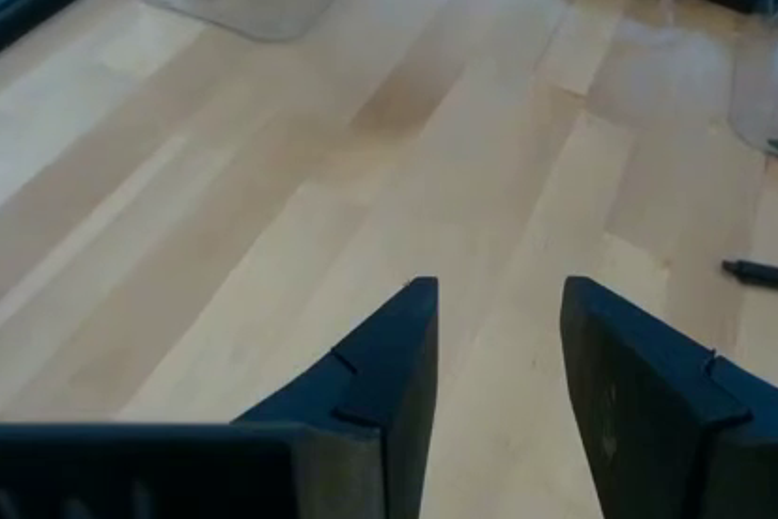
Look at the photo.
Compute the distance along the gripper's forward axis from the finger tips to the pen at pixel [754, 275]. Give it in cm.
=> 25.2
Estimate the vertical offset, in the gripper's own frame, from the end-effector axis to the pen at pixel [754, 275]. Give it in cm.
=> down: 11.6
